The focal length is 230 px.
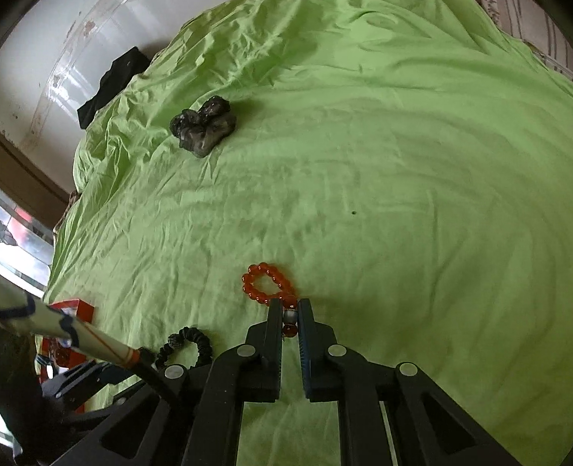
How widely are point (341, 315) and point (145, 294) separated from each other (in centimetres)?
19.9

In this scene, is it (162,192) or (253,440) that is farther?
(162,192)

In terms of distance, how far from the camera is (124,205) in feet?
1.15

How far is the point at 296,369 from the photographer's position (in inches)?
4.68

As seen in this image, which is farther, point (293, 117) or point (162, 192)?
point (162, 192)

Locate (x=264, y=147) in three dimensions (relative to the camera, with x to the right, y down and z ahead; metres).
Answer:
(-0.024, -0.093, 0.240)

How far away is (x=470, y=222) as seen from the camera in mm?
111

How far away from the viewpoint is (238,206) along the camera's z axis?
209 mm

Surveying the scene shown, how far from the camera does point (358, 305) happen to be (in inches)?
4.87

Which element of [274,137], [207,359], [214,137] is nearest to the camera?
[207,359]

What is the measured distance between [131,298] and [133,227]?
125 mm

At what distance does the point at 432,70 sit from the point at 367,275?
23.0 centimetres

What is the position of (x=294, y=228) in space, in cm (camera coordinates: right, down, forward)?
(0.6, -0.3, 17.1)

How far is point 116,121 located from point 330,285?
56.7 cm

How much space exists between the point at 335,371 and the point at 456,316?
0.260 ft

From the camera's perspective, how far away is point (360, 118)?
7.89 inches

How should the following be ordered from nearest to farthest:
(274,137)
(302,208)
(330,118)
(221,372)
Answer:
(221,372), (302,208), (330,118), (274,137)

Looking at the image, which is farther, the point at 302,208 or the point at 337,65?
the point at 337,65

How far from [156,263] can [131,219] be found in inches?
5.84

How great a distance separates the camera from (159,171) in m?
0.34

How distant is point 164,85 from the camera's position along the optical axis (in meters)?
0.33

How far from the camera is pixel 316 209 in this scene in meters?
0.17

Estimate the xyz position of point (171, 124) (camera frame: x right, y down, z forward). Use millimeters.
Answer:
(-169, -161, 283)
